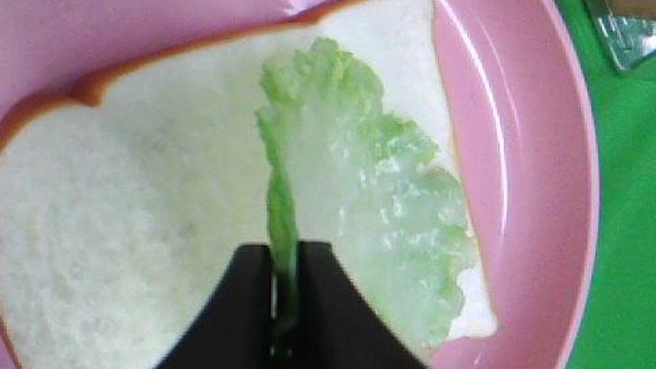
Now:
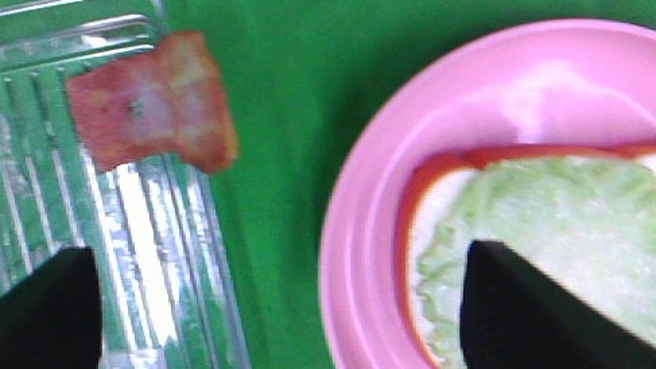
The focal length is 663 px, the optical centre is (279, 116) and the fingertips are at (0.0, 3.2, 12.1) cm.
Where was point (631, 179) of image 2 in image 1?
[324, 65]
